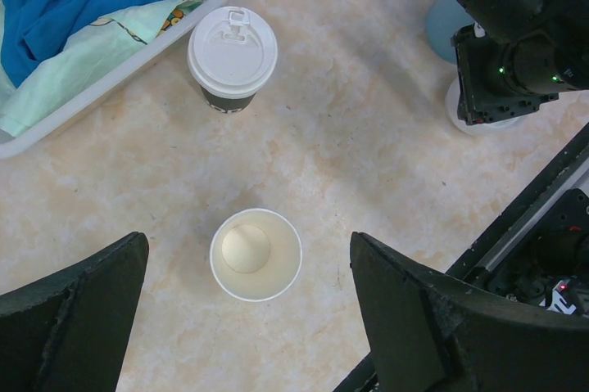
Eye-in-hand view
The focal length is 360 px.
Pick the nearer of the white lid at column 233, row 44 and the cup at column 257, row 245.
The white lid sits closer.
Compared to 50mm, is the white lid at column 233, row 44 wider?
Yes.
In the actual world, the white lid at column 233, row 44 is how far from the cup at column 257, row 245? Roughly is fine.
My estimate is 234mm.
